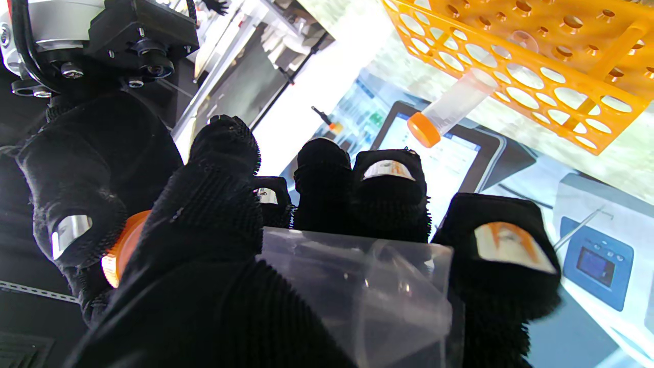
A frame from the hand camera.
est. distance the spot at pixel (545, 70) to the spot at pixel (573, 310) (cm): 47.5
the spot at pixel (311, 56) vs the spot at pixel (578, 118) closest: spot at pixel (578, 118)
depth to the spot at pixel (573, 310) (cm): 45.3
